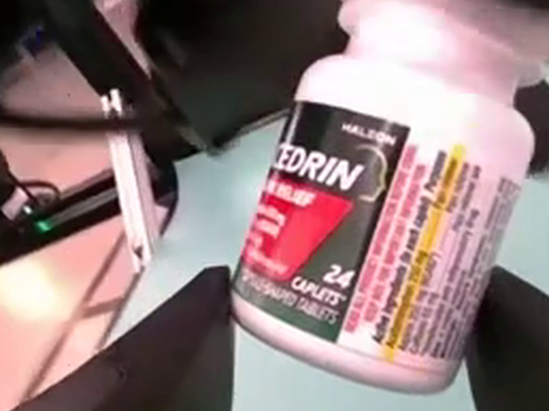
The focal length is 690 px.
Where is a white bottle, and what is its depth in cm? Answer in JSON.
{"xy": [394, 179], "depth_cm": 8.7}
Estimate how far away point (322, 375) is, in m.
0.33
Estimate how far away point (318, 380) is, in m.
0.33
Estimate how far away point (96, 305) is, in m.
2.52
